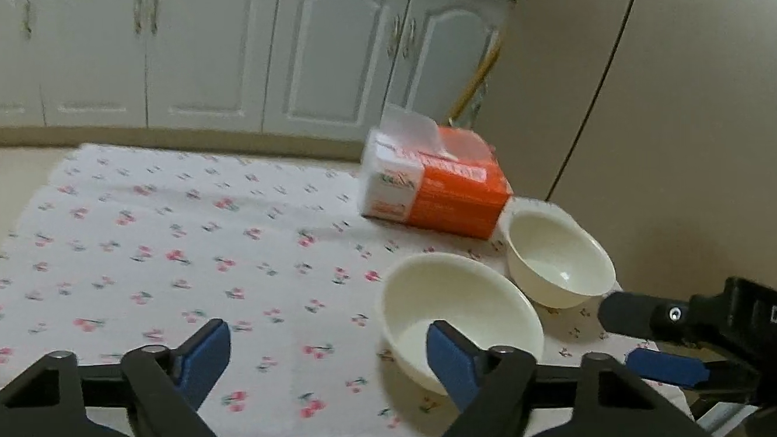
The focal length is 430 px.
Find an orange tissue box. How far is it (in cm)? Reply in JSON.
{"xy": [430, 175], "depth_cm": 32.3}
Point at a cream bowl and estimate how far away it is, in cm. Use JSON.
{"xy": [427, 289], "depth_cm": 27.0}
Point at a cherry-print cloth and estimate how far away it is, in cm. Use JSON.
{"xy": [139, 244], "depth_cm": 27.9}
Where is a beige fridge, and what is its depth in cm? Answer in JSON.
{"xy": [654, 100], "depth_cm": 47.9}
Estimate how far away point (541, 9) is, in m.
0.731
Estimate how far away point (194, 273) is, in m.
0.270
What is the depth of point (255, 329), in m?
0.247
